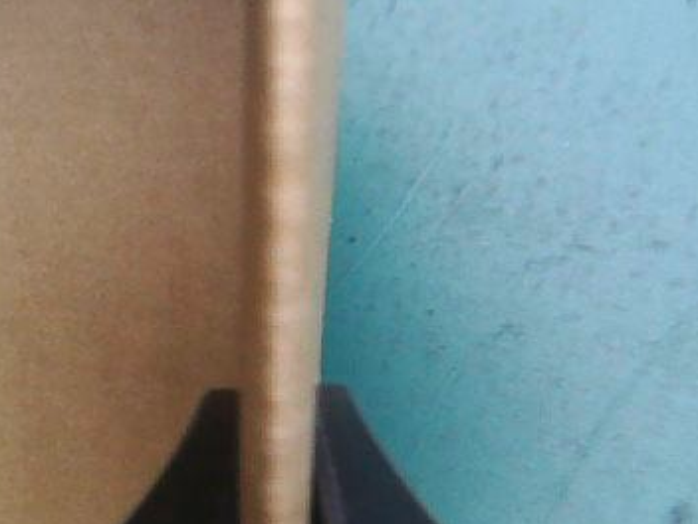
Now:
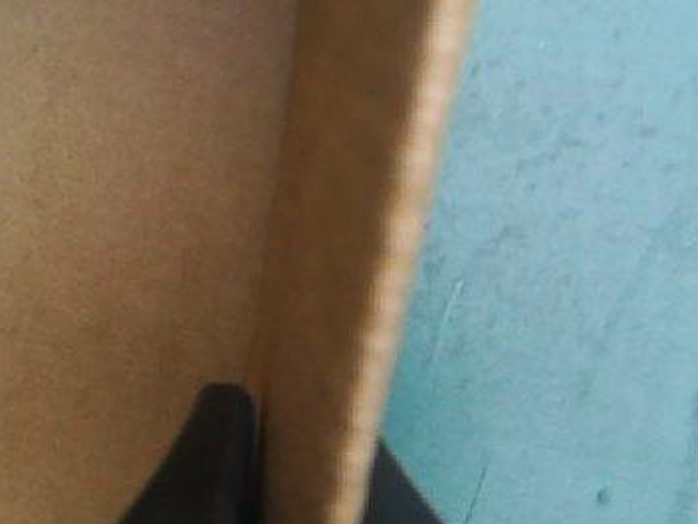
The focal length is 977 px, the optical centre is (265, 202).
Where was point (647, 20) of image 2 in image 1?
[674, 131]
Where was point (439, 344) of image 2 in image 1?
[424, 428]
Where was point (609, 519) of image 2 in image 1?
out of view
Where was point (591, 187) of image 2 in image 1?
[595, 293]
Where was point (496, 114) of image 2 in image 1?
[510, 208]
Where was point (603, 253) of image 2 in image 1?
[598, 359]
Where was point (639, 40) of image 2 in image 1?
[663, 150]
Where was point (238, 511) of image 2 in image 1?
on the gripper
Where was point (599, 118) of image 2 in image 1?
[612, 224]
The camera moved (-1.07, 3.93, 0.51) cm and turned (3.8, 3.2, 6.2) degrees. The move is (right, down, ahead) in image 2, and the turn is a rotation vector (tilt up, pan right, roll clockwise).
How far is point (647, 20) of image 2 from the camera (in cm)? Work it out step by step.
Match in image 1: (674, 131)
Lens distortion: small
Corrected for the turn = (674, 131) rotated by (-3.8, -3.2, -6.2) degrees = (604, 157)
Disparity in y = 157 − 20 = 137 px
Pixels from centre = 157 − 202 = -45 px
Depth = (focal length × move down − pixels from centre × move ahead) ÷ disparity = (977 × 3.93 − (-45) × 0.51) ÷ 137 = (3839.61 − (-22.95)) ÷ 137 = 3862.56 ÷ 137 = 28.2 cm
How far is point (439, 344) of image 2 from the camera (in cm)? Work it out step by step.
Match in image 1: (424, 428)
Lens distortion: small
Corrected for the turn = (424, 428) rotated by (-3.8, -3.2, -6.2) degrees = (398, 479)
Disparity in y = 479 − 344 = 135 px
Pixels from centre = 479 − 202 = 277 px
Depth = (focal length × move down − pixels from centre × move ahead) ÷ disparity = (977 × 3.93 − 277 × 0.51) ÷ 135 = (3839.61 − 141.27) ÷ 135 = 3698.34 ÷ 135 = 27.4 cm
